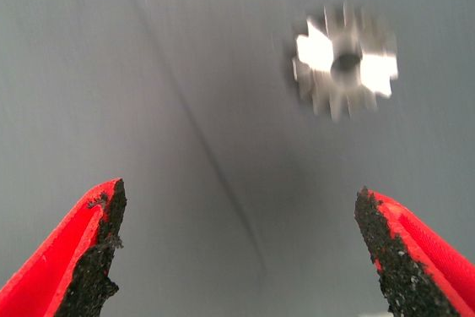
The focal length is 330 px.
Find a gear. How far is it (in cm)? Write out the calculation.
Location: (344, 61)
Edges: (294, 74), (396, 44)
Size in the image = √((396 − 294)² + (74 − 44)²) = 106 px
Real size ≈ 5.9 cm
Depth = focal length × real size / size in the image = 330 × 5.9 / 106 = 18.4 cm
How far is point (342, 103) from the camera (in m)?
0.193
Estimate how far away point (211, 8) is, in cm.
17.8
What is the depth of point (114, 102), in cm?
19.2
